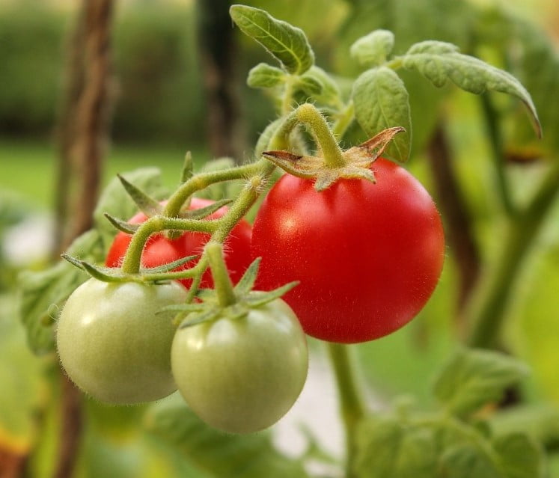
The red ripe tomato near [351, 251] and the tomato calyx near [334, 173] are 0.6 inches apart.
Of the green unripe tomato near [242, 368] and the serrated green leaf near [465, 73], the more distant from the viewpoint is the serrated green leaf.
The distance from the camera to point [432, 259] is 9.2 inches.
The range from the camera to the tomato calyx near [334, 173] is 9.0 inches.
